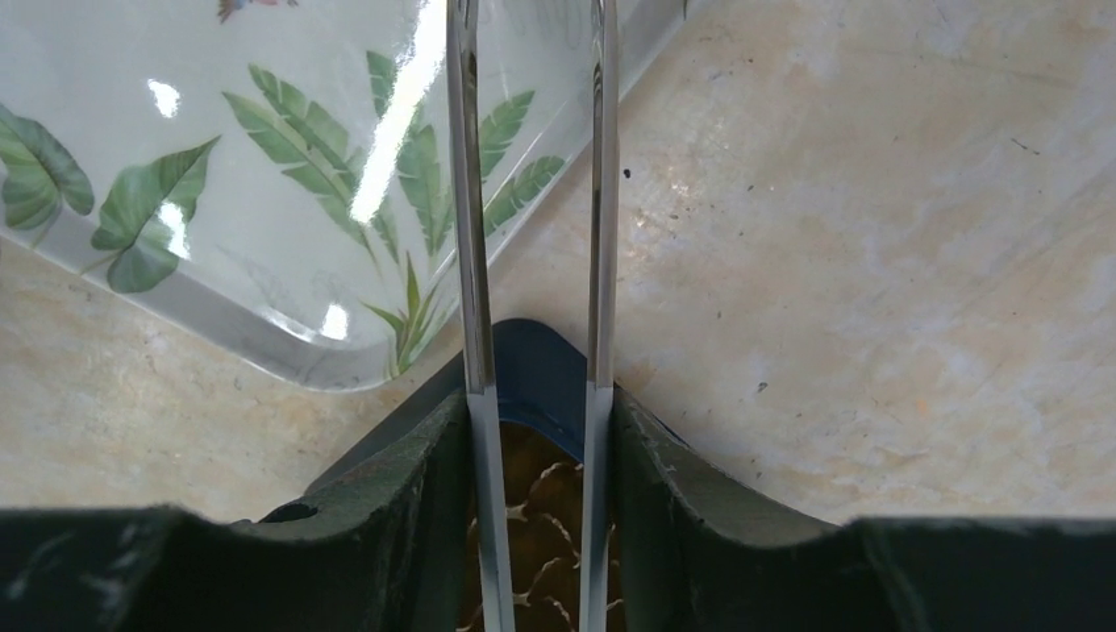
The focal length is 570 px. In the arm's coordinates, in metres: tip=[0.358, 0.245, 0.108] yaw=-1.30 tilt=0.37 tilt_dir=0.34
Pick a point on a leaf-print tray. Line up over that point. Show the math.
Leaf-print tray: at (227, 150)
Spot straight below the gripper: (553, 264)
Gap right in the picture ≈ -0.116 m
Gap up in the picture ≈ 0.045 m
Picture right, in the arm's axes = (cos(yaw), sin(yaw)) = (cos(-1.30), sin(-1.30)) = (0.267, -0.964)
Picture up, in the arm's axes = (-sin(yaw), cos(yaw)) = (0.964, 0.267)
Move = gap right × picture right + gap up × picture up = -0.116 × (0.267, -0.964) + 0.045 × (0.964, 0.267) = (0.012, 0.124) m
New position = tip + move = (0.358, 0.245) + (0.012, 0.124) = (0.370, 0.369) m
Distance to move = √(0.012² + 0.124²) = 0.125 m
Lined up to begin with (within 0.02 m)? 0.125 ≥ 0.02, so no
